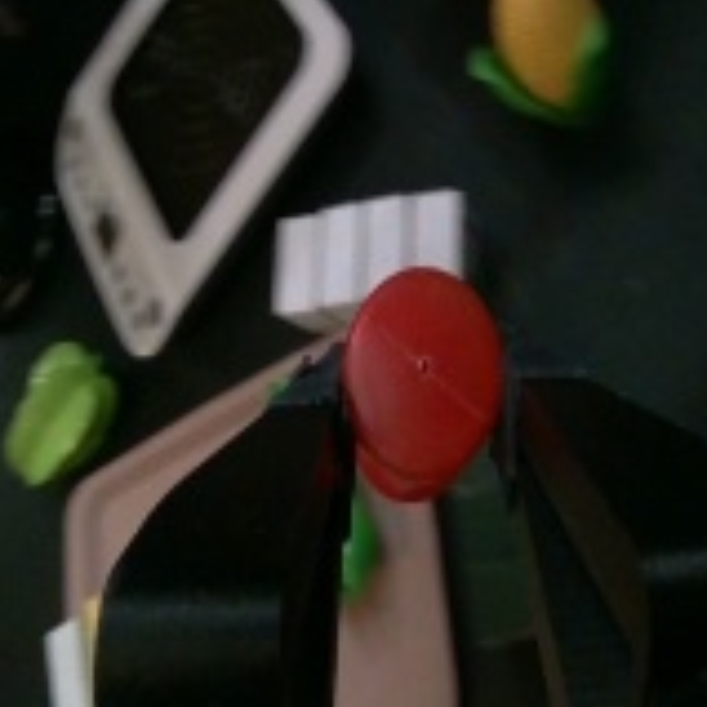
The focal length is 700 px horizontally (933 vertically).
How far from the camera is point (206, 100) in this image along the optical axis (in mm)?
385

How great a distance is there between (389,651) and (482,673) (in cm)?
4.3

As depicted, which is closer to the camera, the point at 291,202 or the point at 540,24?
the point at 540,24

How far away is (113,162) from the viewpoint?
413 millimetres

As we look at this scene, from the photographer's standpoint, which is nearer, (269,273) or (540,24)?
(540,24)

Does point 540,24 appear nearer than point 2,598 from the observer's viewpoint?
Yes

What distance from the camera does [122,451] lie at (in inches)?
16.24

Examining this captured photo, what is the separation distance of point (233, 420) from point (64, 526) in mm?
127

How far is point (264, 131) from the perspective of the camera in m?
0.360

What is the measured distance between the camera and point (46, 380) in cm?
40.7

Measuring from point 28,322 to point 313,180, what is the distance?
21.9 centimetres

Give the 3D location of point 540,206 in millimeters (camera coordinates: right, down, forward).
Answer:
(85, -50, 313)

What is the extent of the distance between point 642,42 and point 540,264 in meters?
0.088

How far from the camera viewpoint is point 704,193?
0.929 feet

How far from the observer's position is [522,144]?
1.049 feet

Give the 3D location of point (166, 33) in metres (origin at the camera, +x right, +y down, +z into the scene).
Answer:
(-0.111, -0.143, 0.411)

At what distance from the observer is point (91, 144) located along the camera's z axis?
42.4 centimetres

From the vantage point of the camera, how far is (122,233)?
0.401 metres

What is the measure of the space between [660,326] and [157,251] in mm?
258

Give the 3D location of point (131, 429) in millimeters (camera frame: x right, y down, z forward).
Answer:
(-127, 32, 411)

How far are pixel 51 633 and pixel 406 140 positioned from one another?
0.946 feet
